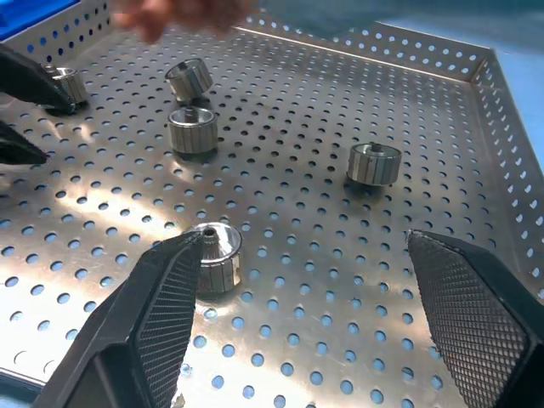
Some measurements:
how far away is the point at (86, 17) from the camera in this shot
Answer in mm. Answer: 336
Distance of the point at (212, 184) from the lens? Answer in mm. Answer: 245
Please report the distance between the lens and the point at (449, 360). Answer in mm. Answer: 80
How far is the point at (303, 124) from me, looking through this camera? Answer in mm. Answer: 306
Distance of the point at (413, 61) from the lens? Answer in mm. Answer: 396
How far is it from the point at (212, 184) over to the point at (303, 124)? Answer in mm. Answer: 112
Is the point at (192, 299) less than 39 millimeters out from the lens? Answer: No
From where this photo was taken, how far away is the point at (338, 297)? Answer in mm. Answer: 196
